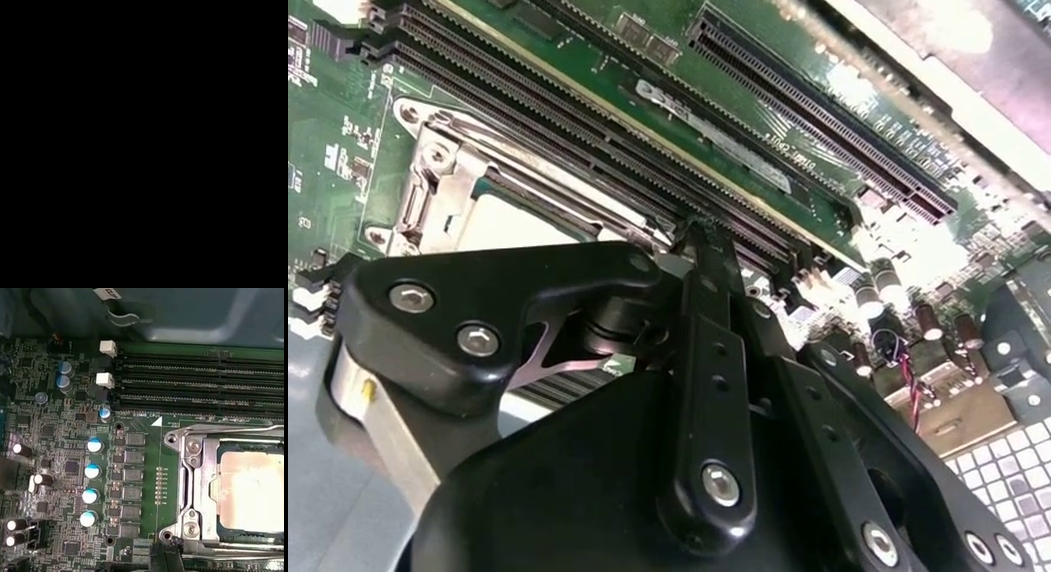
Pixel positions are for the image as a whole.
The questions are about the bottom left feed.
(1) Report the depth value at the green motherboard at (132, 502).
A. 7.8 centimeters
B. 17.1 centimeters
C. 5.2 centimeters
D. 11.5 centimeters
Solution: B.
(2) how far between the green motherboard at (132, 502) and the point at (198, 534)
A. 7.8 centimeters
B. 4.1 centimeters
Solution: B.
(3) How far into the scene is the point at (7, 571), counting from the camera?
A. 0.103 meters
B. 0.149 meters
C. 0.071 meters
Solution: B.
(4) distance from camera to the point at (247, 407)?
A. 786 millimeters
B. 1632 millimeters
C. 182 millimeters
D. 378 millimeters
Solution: C.
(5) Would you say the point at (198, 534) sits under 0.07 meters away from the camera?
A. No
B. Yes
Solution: A.
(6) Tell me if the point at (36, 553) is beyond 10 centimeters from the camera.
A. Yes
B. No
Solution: A.
